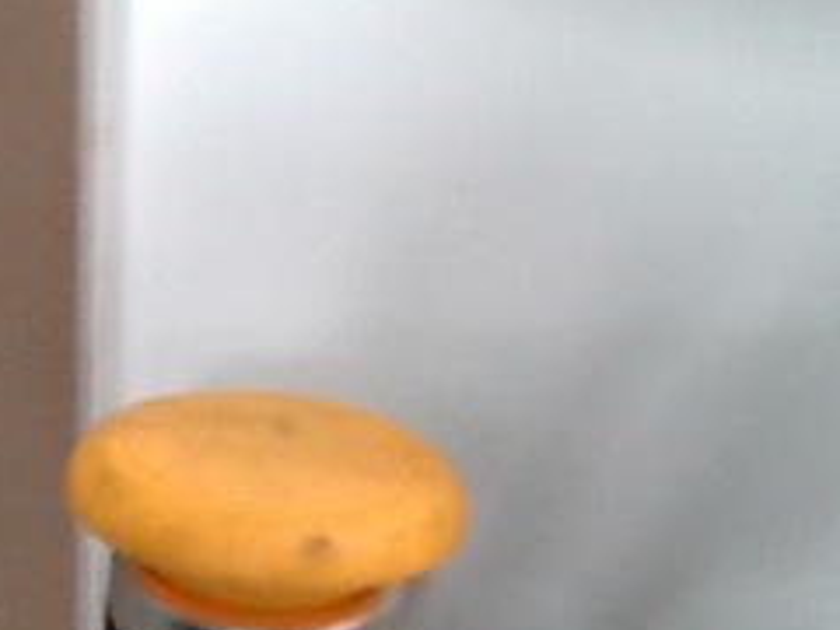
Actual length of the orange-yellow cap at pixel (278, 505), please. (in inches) 1.5 inches.
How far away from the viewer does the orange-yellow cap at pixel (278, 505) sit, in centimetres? 13.0 centimetres.
